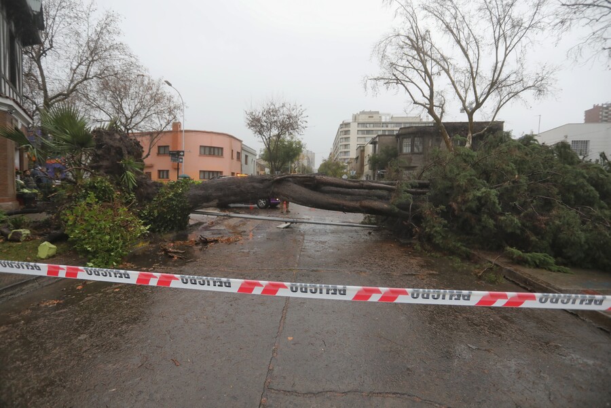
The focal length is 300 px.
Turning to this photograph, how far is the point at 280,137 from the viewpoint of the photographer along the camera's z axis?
31.3 m

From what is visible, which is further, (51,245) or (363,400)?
(51,245)

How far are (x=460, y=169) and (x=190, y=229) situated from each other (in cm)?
794

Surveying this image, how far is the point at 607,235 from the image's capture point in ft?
16.6

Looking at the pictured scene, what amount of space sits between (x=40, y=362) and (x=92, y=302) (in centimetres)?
132

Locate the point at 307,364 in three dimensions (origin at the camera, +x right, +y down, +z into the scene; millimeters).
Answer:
(15, 1387, 2588)

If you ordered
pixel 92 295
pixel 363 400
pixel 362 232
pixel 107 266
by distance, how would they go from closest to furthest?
pixel 363 400
pixel 92 295
pixel 107 266
pixel 362 232

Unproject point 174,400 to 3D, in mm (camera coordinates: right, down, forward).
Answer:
(-933, 1392, 2119)

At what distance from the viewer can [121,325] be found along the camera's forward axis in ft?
10.5

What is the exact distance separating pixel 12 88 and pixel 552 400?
16565mm

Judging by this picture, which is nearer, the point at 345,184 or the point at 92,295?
the point at 92,295

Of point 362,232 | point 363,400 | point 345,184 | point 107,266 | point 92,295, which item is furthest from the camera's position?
point 362,232

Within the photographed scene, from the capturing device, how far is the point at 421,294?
2.65m

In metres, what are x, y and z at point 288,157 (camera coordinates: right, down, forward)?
(-2.49, -6.69, 42.94)

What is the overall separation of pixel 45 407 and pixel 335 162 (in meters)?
65.4

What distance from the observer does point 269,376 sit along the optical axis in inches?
94.3

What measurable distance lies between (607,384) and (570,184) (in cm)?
484

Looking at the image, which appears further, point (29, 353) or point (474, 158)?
point (474, 158)

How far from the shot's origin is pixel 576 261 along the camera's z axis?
18.0 ft

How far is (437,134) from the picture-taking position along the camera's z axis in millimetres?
32094

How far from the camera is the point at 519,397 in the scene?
7.34ft

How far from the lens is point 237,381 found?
2.33 metres

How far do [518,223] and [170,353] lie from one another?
613cm
